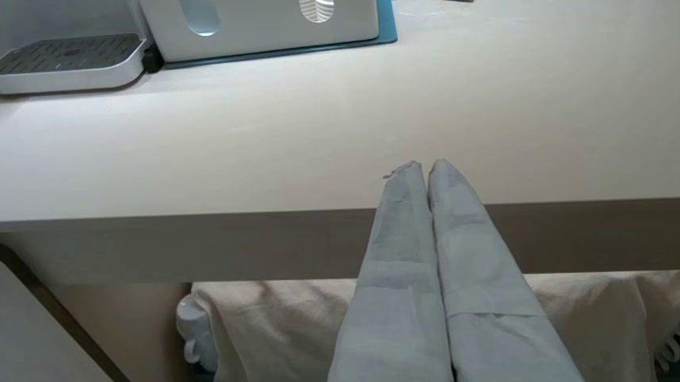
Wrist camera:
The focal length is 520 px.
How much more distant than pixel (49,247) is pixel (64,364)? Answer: 15.1 cm, approximately.
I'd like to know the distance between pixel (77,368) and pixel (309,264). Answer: My estimate is 39.2 cm.
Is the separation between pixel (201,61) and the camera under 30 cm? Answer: no
